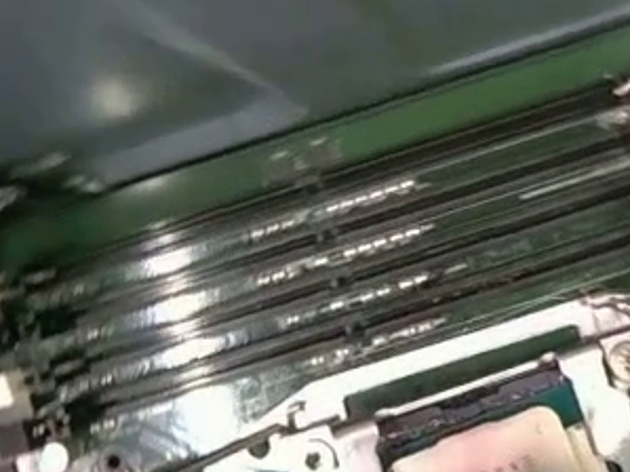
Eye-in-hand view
the cover near (x=622, y=409) depth value: 16.7 centimeters.
the thin lever near (x=186, y=464) depth from viewpoint: 19.1 centimeters.
point (x=310, y=376) depth from viewpoint: 18.5 centimeters.
measured depth of point (x=11, y=43): 9.4 centimeters.
nearer item, point (x=534, y=331) vs point (x=102, y=97): Point (x=102, y=97).
